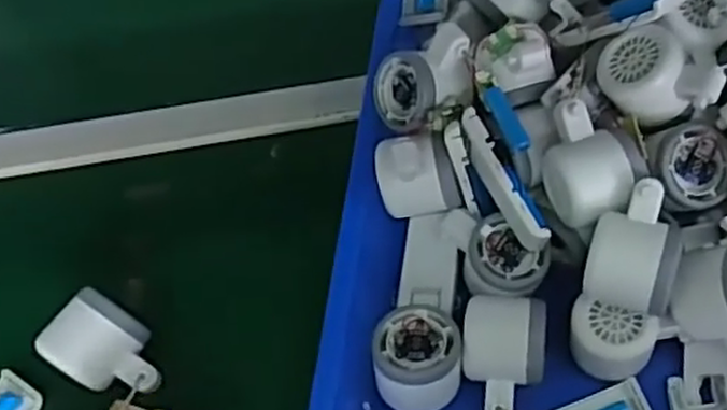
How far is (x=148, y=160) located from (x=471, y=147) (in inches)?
11.35

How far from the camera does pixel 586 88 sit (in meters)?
0.550

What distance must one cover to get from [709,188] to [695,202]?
1.8 centimetres

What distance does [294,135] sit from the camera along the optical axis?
2.273 feet

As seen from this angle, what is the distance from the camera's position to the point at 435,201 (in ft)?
1.817

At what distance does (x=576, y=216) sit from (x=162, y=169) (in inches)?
13.71

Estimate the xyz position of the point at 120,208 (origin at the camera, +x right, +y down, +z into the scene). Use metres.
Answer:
(-0.192, 0.003, 0.683)

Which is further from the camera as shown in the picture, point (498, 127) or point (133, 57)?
point (133, 57)

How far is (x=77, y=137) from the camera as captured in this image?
2.330 ft

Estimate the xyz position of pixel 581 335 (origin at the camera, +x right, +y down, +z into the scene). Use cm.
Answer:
(14.5, 8.6, 50.6)

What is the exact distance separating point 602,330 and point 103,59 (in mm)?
558

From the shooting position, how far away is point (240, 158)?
0.678 metres

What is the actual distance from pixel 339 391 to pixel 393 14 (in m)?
0.308

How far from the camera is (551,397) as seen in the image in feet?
1.727

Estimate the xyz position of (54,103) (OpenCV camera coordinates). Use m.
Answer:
(-0.282, -0.094, 0.793)

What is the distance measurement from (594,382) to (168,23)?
1.832 feet

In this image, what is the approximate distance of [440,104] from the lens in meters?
0.555

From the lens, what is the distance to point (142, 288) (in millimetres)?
651

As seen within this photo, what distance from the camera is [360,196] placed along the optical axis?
22.03 inches
